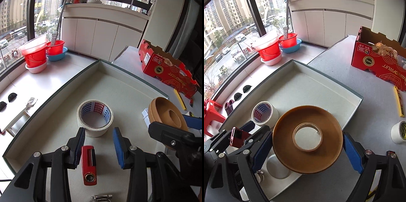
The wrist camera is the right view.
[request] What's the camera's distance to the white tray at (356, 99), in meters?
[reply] About 0.173 m.
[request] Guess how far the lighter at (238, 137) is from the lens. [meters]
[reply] About 0.120 m.
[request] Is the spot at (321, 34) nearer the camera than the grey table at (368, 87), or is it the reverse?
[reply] The grey table at (368, 87).
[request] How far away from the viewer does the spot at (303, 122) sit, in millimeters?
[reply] About 114 mm.
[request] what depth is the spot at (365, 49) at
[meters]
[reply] About 0.186 m.
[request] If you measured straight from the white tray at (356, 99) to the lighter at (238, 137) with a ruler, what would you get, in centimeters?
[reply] About 22.7 cm.
